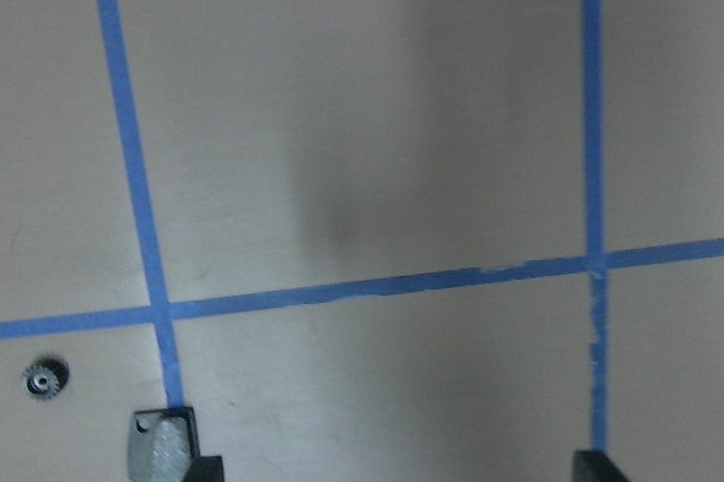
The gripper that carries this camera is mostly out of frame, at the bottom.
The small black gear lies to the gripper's left.
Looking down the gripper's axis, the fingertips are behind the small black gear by 0.148 meters.
